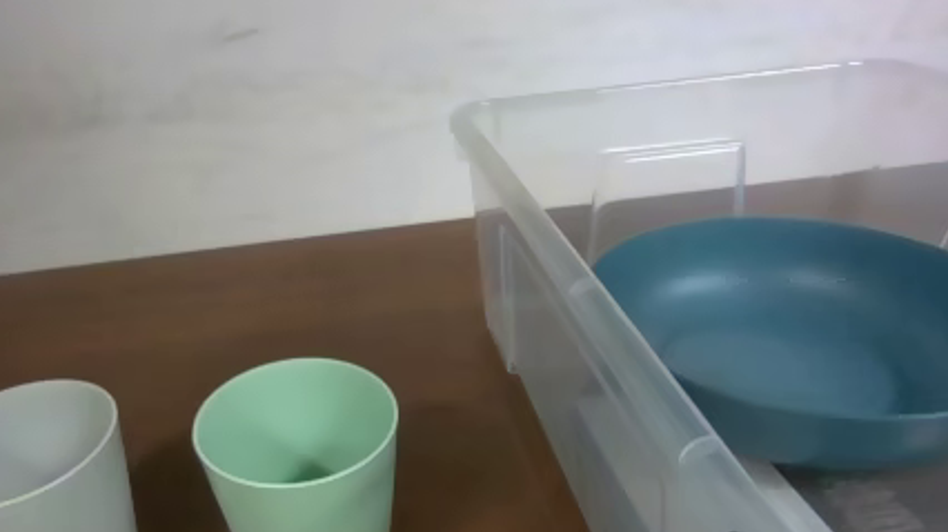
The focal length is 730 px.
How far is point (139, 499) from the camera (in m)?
0.363
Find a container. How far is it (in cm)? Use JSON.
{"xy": [891, 145], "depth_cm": 41.5}
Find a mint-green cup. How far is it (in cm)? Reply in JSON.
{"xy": [292, 430], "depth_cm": 31.5}
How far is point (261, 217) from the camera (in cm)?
62.3
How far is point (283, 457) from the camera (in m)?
0.320
